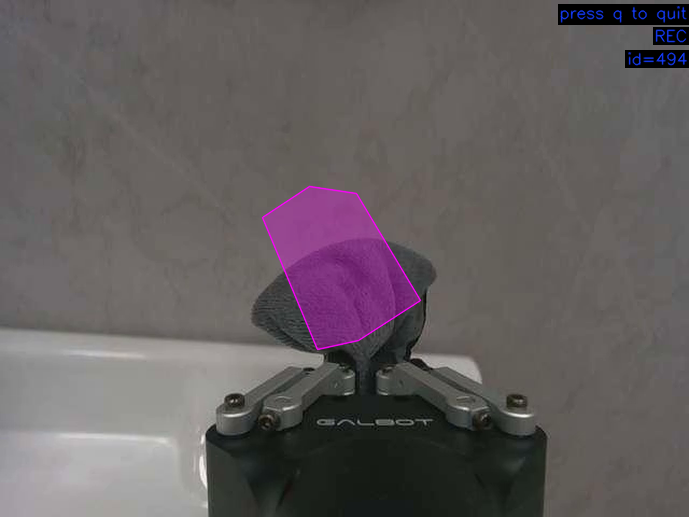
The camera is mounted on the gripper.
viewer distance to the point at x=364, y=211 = 30 cm
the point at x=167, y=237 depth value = 28 cm
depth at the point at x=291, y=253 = 30 cm
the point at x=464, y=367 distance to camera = 33 cm
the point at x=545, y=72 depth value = 28 cm
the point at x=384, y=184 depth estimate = 29 cm
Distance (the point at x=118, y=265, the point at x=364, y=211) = 17 cm
